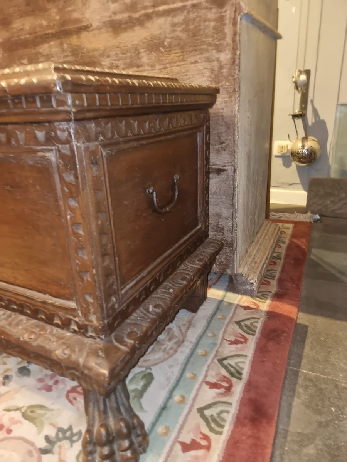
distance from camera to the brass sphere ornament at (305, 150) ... 2.39 m
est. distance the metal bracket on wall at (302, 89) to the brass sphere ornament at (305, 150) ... 0.31 m
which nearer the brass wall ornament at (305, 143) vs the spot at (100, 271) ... The spot at (100, 271)
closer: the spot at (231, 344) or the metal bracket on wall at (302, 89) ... The spot at (231, 344)
